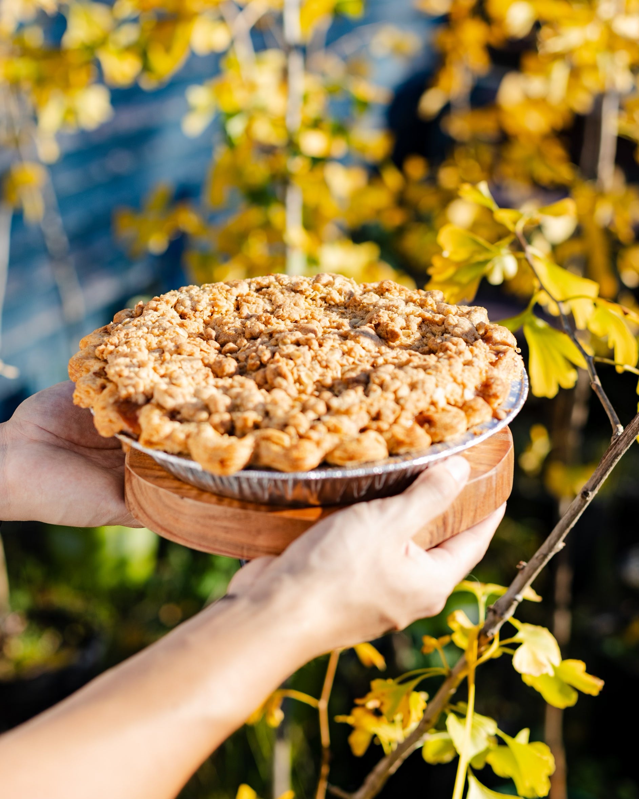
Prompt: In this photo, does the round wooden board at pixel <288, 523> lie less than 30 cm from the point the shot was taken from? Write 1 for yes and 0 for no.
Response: 0

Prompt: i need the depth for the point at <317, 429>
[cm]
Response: Maybe 50.7 cm.

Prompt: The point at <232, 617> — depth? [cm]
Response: 47.8 cm from the camera.

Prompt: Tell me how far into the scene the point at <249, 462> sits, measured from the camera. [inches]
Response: It's about 20.0 in away.

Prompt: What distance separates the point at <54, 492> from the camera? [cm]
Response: About 64.5 cm from the camera.

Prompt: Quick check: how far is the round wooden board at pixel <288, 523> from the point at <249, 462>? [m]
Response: They're about 0.039 m apart.

